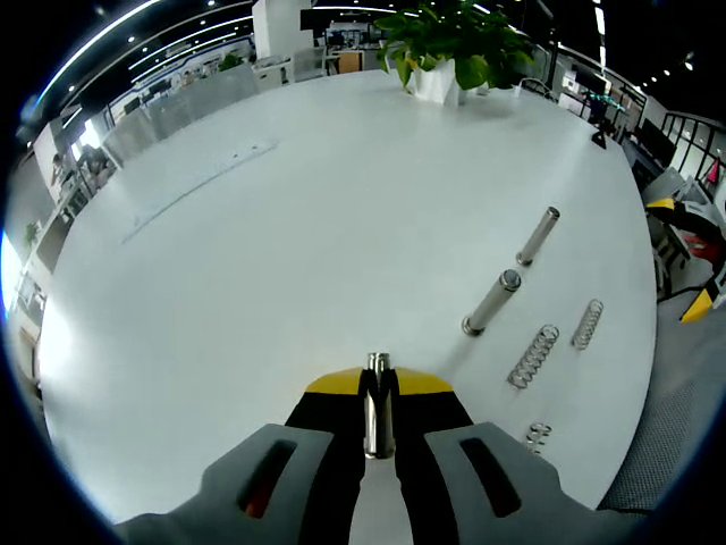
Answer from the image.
Depth of pixel 496,327 from the viewer?
(A) 14.9 centimeters
(B) 9.2 centimeters
=> (A) 14.9 centimeters
Depth to pixel 327,114, please.
(A) 22.2 centimeters
(B) 40.6 centimeters
(C) 12.2 centimeters
=> (B) 40.6 centimeters
Who's farther from the camera here, pixel 397,353 or the metal pin at 377,402?
(A) the metal pin at 377,402
(B) pixel 397,353
=> (B) pixel 397,353
